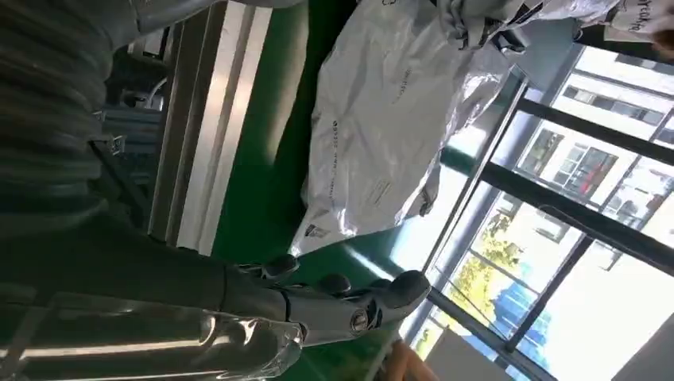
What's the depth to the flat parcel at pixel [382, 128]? 0.41 m
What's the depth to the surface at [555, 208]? 2.61 m
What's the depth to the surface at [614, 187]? 2.44 m
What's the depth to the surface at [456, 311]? 3.27 m
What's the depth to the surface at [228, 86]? 0.31 m
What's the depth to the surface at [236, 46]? 0.29 m
